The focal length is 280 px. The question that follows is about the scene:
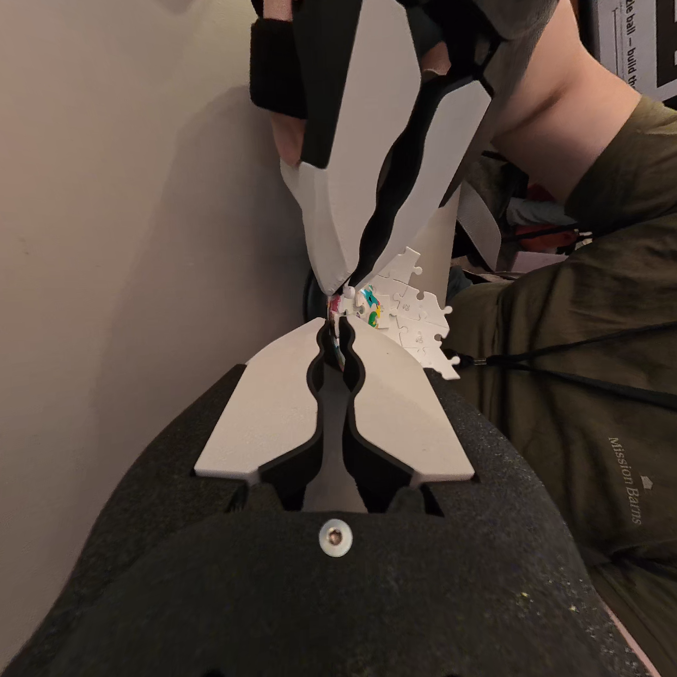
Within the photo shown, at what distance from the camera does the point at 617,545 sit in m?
0.264

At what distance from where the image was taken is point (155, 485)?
0.060 m

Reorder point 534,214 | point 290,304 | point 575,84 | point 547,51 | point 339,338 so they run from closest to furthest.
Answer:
point 339,338 < point 290,304 < point 547,51 < point 575,84 < point 534,214

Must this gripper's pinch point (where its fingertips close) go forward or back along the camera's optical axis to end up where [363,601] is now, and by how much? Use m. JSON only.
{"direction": "back", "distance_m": 0.102}

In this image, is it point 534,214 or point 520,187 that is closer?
point 534,214

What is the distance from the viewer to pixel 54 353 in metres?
0.108

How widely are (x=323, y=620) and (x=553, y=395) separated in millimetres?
360

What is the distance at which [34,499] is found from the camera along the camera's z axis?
10.5 centimetres

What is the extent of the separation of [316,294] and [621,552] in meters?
0.371

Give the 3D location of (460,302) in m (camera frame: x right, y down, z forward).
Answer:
(0.187, -0.055, 0.435)

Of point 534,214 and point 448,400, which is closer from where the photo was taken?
point 448,400

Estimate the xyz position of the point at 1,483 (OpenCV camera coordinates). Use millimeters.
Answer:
(-119, 51, 100)

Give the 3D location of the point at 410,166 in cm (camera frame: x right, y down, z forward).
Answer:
(2.8, -6.6, 10.9)

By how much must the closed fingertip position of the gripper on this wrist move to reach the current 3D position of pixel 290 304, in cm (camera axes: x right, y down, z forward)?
(-2.8, -1.2, 2.7)

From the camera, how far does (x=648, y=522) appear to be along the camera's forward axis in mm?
247

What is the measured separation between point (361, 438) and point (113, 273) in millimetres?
122

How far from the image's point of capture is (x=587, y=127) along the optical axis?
27.3 centimetres

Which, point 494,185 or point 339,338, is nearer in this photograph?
point 339,338

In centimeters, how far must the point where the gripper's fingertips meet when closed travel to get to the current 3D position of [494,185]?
221.0

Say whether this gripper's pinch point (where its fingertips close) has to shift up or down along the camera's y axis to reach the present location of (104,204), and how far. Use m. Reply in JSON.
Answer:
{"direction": "up", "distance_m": 0.046}

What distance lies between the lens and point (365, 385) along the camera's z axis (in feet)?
0.287

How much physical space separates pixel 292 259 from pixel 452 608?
0.162 m

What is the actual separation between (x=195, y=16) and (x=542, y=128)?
31.7cm

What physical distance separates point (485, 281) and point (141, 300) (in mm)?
677

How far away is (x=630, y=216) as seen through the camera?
0.978ft

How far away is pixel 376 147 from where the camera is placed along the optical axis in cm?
9.2

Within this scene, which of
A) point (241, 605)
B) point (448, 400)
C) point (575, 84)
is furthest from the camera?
point (575, 84)
